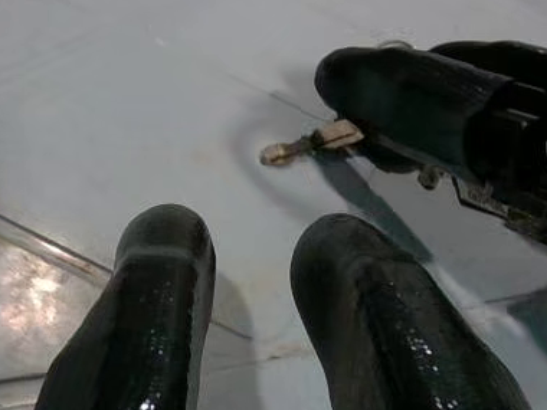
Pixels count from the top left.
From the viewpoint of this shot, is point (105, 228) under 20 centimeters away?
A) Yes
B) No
A

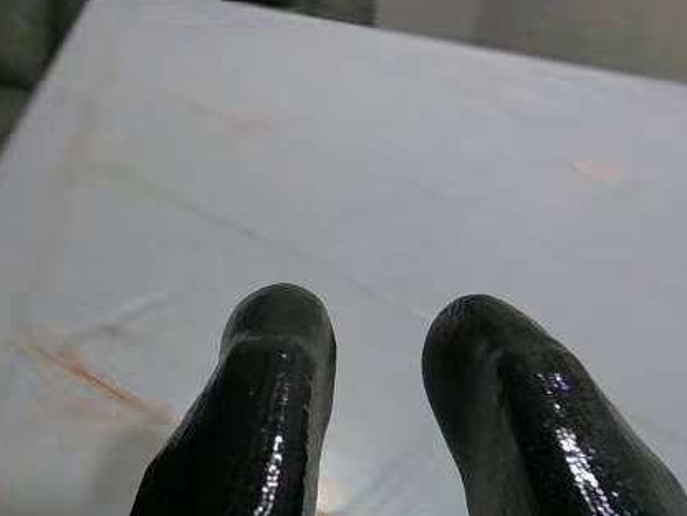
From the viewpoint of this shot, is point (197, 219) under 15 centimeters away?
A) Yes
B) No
B

